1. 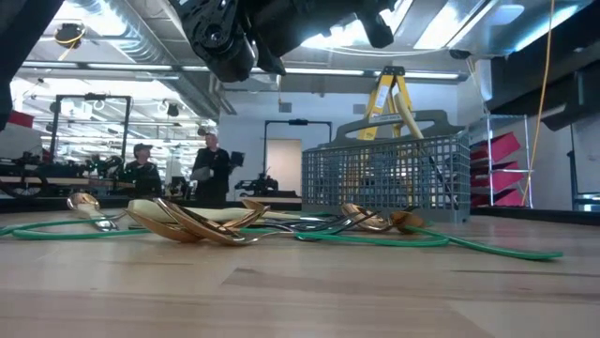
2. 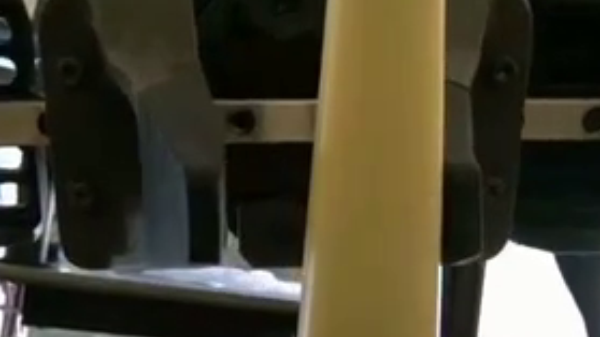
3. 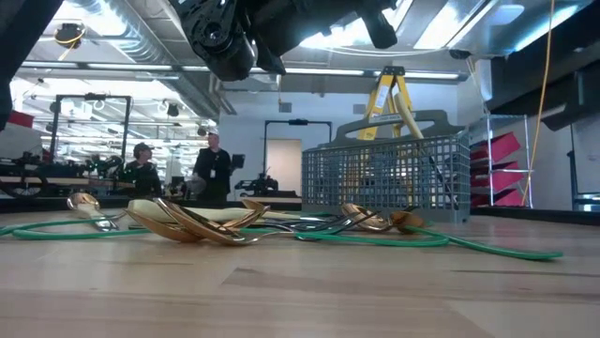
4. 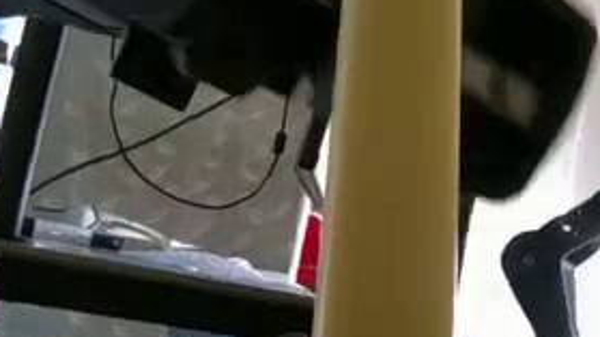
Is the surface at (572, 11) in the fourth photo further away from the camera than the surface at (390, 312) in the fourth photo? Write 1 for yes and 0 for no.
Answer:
1
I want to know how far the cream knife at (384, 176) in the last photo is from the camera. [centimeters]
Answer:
8.2 centimeters
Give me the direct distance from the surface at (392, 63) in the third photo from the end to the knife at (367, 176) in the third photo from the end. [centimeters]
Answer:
1.5 centimeters
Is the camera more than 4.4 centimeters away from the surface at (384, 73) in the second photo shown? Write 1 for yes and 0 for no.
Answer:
1
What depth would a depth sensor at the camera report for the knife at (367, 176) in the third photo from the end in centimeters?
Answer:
8.4 centimeters
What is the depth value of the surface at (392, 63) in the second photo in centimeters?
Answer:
8.8 centimeters
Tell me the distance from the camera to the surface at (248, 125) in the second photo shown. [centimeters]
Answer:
15.6 centimeters
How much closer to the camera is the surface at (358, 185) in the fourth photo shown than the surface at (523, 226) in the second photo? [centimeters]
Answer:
8.8 centimeters
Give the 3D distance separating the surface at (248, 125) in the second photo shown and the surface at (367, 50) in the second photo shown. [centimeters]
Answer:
7.0 centimeters
